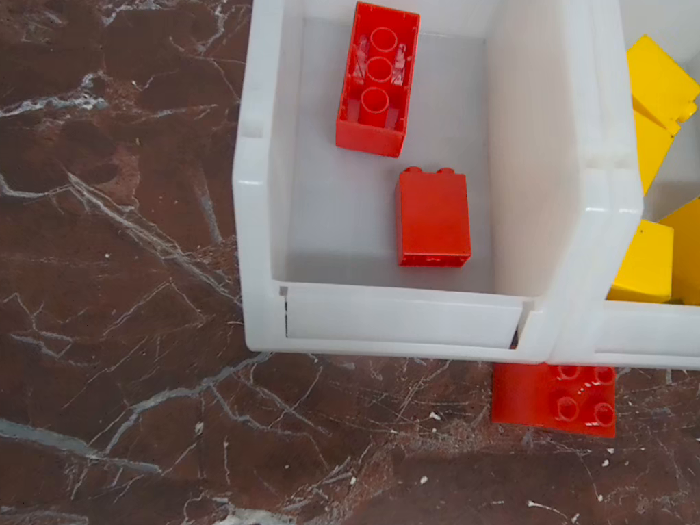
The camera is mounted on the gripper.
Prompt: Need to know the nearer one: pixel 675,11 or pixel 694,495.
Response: That's pixel 694,495.

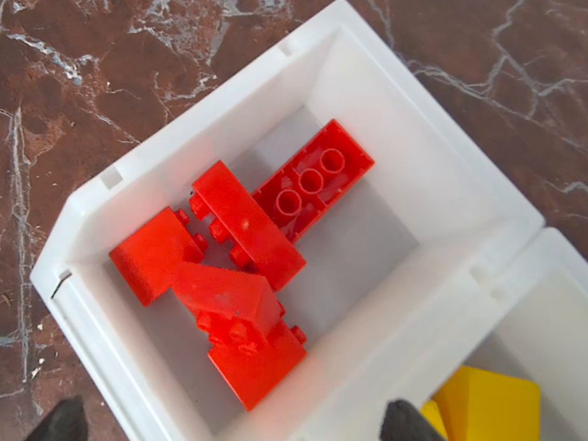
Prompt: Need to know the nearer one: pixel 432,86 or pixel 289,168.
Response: That's pixel 289,168.

